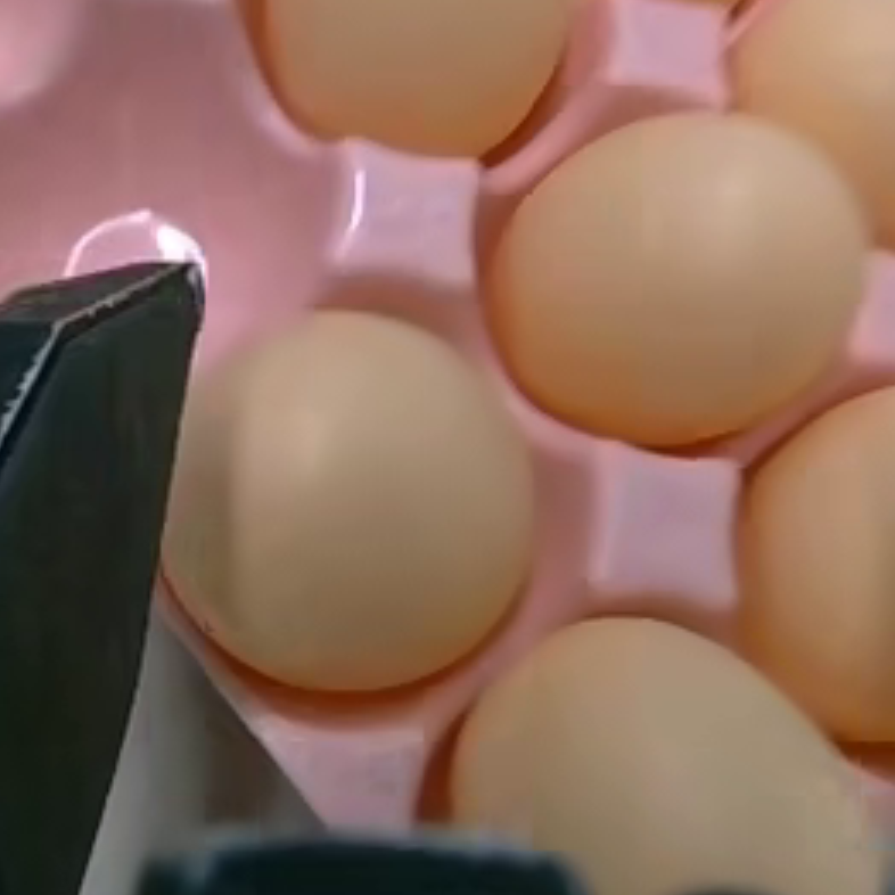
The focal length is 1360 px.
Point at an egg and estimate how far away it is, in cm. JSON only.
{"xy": [346, 500], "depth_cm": 12.6}
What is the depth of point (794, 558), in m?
0.15
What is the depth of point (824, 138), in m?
0.17
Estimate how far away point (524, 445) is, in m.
0.14
